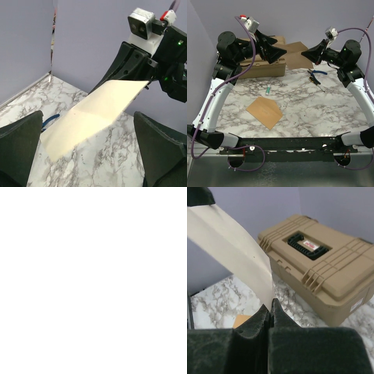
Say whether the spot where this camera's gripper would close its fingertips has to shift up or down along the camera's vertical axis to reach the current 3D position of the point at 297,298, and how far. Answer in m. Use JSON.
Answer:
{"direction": "down", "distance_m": 0.053}

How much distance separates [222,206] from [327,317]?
2.039 feet

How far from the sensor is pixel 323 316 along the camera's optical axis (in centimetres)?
50.5

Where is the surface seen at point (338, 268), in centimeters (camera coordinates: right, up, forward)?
(15.0, 3.1, 40.0)

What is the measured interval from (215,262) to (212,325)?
329 mm

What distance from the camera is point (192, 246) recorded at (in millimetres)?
693

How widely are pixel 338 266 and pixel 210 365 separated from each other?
416mm

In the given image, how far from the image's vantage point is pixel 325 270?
1.321 feet

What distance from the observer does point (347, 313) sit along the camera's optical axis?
0.489 meters

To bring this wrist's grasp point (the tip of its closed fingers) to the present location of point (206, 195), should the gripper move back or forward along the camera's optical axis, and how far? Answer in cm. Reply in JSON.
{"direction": "forward", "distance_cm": 2.1}

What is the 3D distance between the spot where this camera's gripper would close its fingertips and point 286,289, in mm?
528

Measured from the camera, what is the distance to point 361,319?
20.44 inches

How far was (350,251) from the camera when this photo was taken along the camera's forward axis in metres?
0.435

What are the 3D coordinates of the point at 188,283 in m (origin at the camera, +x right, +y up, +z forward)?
(-0.483, -0.017, 0.786)

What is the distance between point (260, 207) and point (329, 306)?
59.8 centimetres

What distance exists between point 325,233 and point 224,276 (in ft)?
1.961

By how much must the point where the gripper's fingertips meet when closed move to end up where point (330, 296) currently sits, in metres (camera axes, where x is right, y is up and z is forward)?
(0.131, -0.019, 0.231)

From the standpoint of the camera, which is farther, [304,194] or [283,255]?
[304,194]

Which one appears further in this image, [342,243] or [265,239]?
[265,239]

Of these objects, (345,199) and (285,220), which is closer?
(345,199)

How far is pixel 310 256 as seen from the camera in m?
0.458

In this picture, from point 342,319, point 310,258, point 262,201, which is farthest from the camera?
point 262,201

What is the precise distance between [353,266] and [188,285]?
78.6 cm

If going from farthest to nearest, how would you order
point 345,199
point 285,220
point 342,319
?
point 285,220 > point 345,199 > point 342,319

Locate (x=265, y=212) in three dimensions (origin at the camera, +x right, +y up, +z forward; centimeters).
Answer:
(-7.6, 34.2, 76.6)

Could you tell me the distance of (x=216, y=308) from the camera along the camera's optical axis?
0.690 meters

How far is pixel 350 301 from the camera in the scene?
1.237ft
